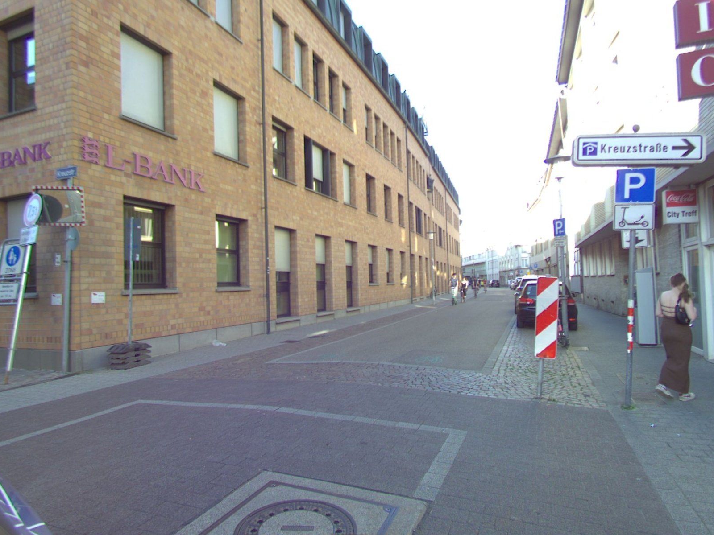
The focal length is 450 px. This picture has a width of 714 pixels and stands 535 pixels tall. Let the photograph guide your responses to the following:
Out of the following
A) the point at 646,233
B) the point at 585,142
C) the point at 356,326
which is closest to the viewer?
the point at 585,142

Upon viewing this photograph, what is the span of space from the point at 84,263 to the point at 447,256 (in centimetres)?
4692

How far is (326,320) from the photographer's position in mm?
18477

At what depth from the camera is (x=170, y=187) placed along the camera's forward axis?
35.6 ft

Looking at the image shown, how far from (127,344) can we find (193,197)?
164 inches

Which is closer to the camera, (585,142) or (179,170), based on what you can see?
(585,142)

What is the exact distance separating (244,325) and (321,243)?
659 centimetres

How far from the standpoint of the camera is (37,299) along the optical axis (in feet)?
29.0

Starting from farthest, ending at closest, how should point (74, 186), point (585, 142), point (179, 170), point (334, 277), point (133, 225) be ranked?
point (334, 277), point (179, 170), point (133, 225), point (74, 186), point (585, 142)

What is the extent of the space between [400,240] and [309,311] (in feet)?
44.1

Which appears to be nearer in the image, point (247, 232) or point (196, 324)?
point (196, 324)

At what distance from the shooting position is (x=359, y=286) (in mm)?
22030

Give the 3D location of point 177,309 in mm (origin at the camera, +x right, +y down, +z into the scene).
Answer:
(-4417, 993, 10917)

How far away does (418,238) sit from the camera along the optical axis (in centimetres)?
3506

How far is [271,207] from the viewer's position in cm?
1499

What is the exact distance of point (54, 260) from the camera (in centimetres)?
792

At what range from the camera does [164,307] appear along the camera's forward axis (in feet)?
34.5

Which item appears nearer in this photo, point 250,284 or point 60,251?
point 60,251

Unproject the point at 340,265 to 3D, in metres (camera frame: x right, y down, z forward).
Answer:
(-0.76, -0.11, 20.13)

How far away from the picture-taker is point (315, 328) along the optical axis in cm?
1581

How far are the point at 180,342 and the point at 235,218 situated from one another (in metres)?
4.23

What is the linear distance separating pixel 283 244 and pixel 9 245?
8837 mm

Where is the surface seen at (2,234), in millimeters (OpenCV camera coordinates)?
(-7818, -699, 9725)
